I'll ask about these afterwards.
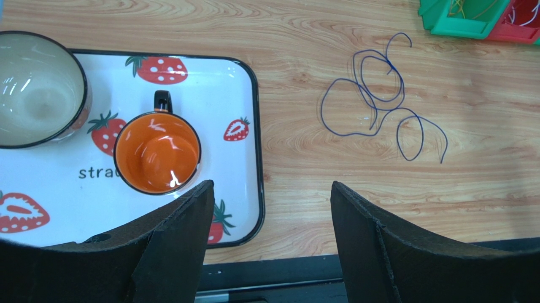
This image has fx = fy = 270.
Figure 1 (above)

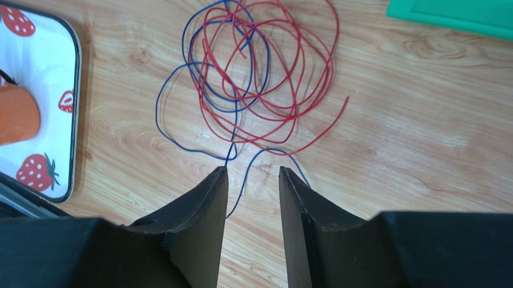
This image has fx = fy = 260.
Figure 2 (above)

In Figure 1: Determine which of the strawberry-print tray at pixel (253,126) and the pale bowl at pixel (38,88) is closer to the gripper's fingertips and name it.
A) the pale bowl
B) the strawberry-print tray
B
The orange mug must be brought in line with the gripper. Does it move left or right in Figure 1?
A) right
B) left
A
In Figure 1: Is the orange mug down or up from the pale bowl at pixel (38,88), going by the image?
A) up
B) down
B
